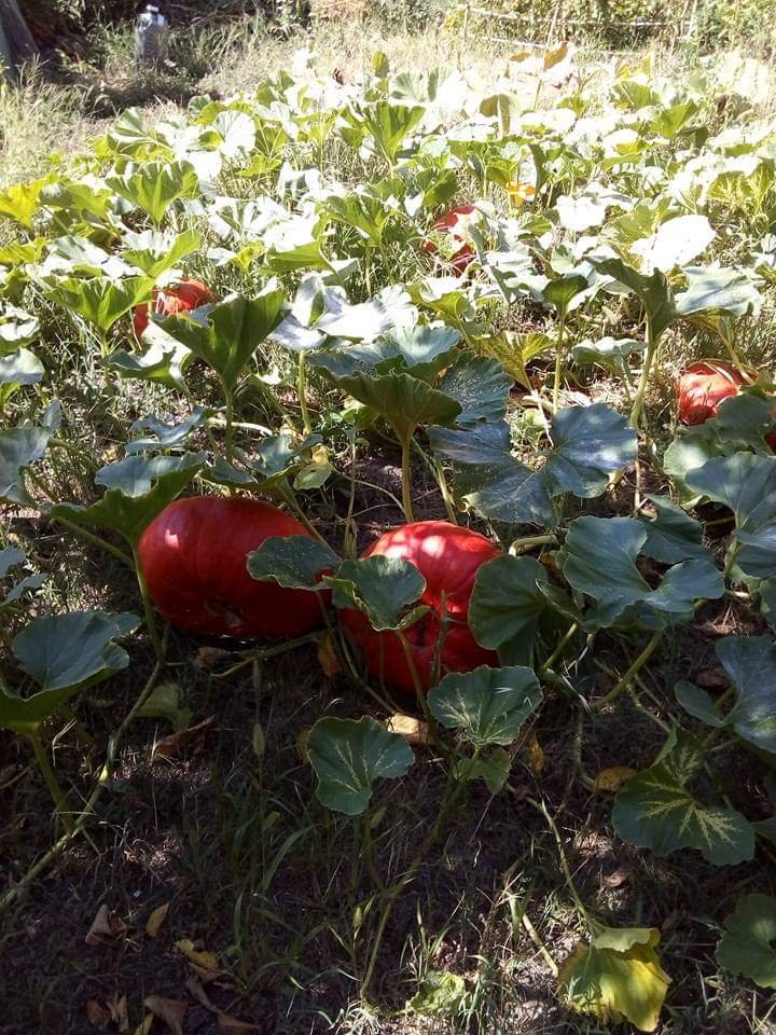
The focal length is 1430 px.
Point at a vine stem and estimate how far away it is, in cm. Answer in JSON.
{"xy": [563, 861], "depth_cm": 229.2}
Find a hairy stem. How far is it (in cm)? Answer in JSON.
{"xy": [51, 780], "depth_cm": 233.5}
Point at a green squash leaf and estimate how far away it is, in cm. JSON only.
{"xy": [134, 493], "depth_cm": 238.9}
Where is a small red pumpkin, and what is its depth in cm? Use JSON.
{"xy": [220, 569], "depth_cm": 253.4}
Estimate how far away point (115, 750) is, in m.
2.477
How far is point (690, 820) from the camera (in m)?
2.213
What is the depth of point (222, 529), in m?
2.566
